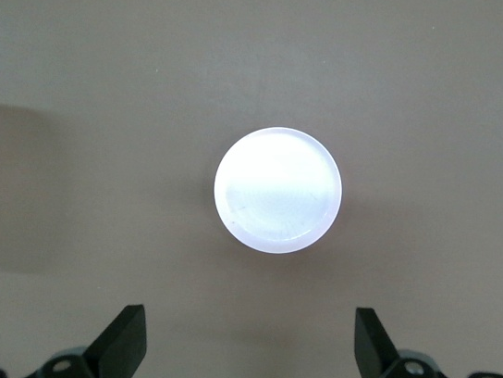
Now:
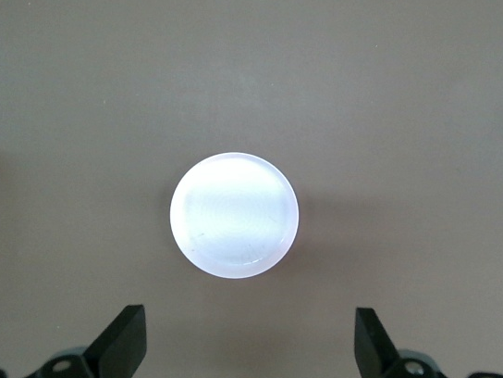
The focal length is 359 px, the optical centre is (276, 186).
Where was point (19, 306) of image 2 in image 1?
[63, 265]
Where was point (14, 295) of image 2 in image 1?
[59, 253]
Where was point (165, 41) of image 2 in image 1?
[220, 12]
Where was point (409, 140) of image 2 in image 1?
[458, 126]
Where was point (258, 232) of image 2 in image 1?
[299, 209]
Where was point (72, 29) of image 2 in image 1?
out of view
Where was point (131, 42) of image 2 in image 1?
[187, 11]
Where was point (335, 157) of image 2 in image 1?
[381, 140]
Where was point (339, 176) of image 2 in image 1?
[385, 159]
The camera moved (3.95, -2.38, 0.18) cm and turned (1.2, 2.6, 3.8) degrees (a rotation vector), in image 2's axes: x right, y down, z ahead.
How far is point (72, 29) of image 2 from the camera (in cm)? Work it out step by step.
In image 1: out of view, so can't triangulate
Depth by eye ~ 49.3 cm
